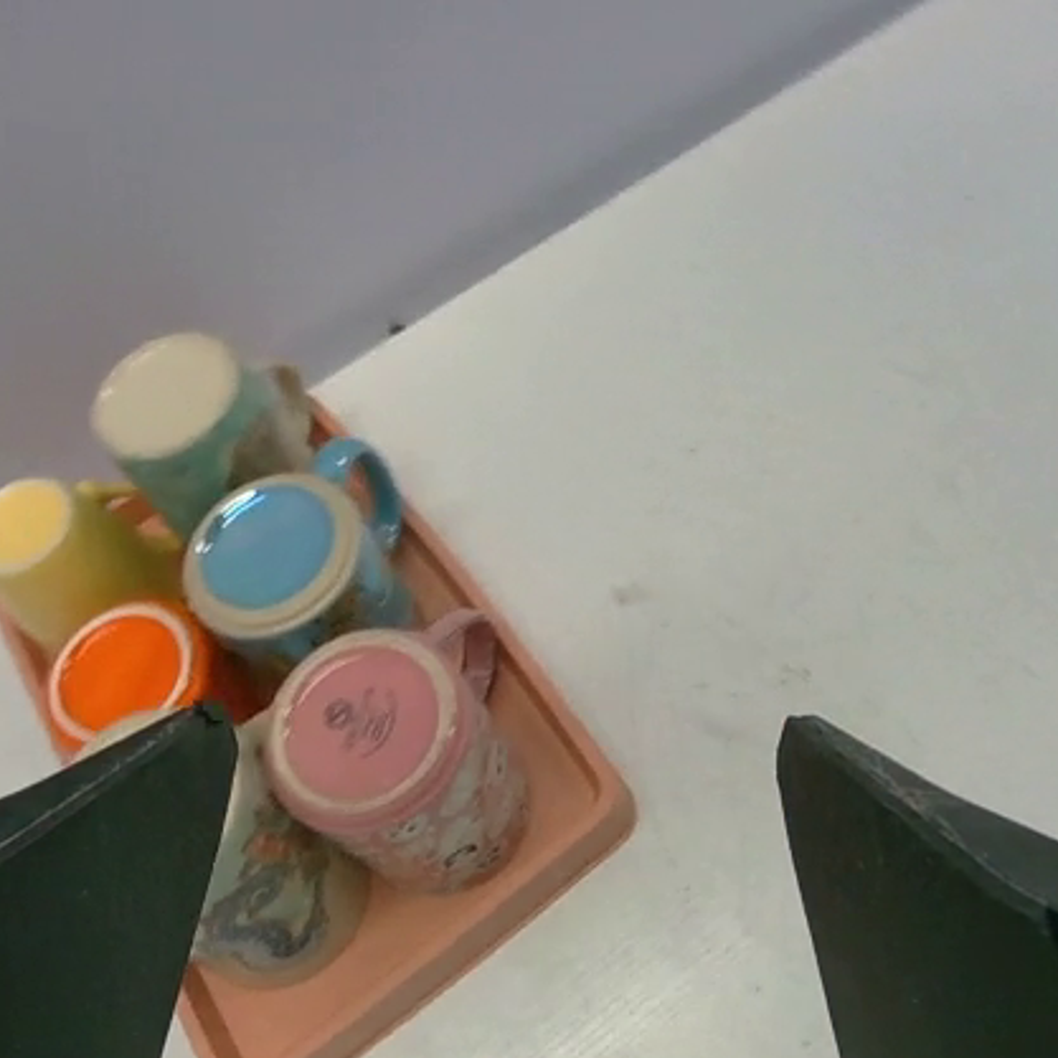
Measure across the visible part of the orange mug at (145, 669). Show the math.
True size ≈ 8.2 cm
Endpoints: (47, 688), (226, 654)
Size in the image = √((226 - 47)² + (688 - 654)²) = 182 px
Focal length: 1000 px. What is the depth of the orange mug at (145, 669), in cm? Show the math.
Depth = focal length × true size / size in the image = 1000 × 8.2 / 182 = 45.1 cm
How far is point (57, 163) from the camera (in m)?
0.48
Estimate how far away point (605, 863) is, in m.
0.48
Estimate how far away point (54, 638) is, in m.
0.51
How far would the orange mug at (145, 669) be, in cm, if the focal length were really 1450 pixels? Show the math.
Depth = focal length × true size / size in the image = 1450 × 8.2 / 182 = 65.3 cm
